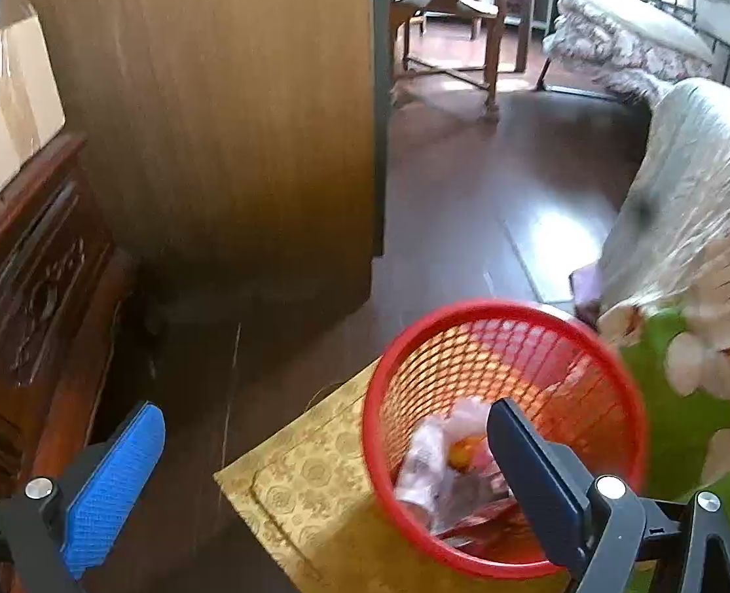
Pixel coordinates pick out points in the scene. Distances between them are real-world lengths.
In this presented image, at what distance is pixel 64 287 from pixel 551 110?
184.3 cm

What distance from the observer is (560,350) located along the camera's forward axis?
0.313 m

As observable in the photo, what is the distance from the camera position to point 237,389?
647mm

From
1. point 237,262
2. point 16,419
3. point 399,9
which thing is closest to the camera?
point 16,419

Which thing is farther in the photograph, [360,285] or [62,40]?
[360,285]

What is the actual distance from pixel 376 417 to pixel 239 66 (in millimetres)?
460

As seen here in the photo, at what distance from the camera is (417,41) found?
7.594 ft

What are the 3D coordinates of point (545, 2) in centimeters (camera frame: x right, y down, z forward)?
(167.3, -256.6, 263.2)

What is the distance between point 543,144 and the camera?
1285 millimetres

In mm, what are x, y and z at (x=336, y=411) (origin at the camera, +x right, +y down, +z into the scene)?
(-30, 127, 434)

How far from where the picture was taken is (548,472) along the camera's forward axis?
7.6cm

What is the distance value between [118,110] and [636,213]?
2.774ft

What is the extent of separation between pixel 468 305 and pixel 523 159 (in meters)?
1.082

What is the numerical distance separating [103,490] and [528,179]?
1.248 meters

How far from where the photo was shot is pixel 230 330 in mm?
731

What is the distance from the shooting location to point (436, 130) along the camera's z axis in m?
1.310

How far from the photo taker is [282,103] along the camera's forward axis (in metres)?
0.498

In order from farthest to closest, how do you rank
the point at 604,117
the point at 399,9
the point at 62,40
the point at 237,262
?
the point at 604,117
the point at 399,9
the point at 237,262
the point at 62,40

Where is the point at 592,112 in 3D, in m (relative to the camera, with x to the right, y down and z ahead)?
(1.120, -0.872, 1.586)

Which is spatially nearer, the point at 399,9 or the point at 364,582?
the point at 364,582

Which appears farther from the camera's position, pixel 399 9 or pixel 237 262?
pixel 399 9

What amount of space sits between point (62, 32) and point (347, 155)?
1.540 ft

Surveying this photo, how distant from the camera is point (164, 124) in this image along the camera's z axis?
1.605ft
